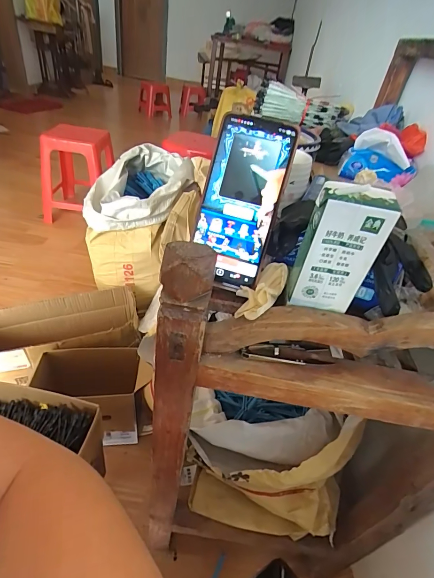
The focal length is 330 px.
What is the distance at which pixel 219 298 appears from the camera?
0.340 meters

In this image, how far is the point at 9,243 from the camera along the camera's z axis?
1.745 m

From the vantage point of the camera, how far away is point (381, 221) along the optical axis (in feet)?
0.811

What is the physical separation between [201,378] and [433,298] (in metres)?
0.254

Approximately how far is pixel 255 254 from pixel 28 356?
2.520 ft

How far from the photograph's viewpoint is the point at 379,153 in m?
0.695

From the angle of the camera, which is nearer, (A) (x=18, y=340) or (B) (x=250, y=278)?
(B) (x=250, y=278)

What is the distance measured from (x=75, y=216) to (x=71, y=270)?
20.26 inches

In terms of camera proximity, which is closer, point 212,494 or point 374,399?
point 374,399

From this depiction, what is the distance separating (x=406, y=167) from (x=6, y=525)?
790mm

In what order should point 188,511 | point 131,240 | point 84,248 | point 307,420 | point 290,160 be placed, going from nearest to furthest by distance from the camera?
point 290,160 < point 307,420 < point 188,511 < point 131,240 < point 84,248

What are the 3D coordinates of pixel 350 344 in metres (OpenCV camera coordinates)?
(0.125, 0.052, 0.309)

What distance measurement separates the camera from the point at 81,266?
161.9 centimetres

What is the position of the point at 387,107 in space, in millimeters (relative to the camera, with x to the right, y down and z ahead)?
(441, -471, 853)

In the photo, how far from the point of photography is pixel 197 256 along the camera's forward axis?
0.265m

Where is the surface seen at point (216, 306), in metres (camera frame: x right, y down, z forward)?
(0.000, 0.018, 0.338)

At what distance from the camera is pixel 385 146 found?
2.235 feet

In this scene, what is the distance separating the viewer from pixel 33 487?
200 mm

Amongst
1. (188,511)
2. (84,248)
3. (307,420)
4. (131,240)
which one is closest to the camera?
(307,420)

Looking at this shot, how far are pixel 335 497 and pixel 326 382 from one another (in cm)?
43.6

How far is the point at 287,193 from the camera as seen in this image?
16.77 inches

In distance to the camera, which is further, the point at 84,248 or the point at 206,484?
the point at 84,248

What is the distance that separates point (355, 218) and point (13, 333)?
110.3 centimetres
